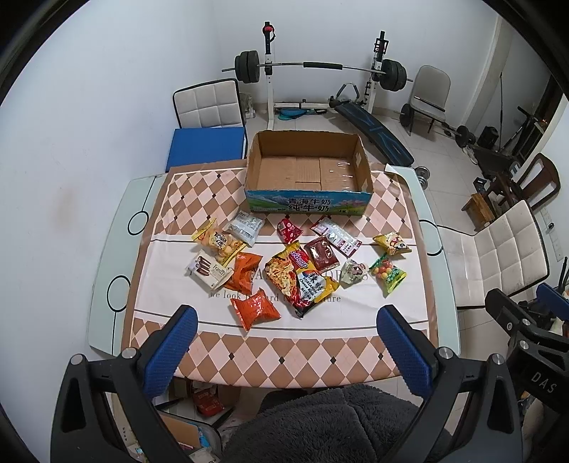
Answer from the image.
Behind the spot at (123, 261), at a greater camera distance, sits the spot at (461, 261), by 0.25 metres.
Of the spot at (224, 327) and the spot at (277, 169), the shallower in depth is the spot at (224, 327).
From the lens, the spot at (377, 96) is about 1.88 metres away.
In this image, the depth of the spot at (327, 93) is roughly 1.87 metres.
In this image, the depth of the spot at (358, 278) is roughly 0.51 metres.
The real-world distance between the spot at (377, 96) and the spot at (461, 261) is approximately 2.02 metres.
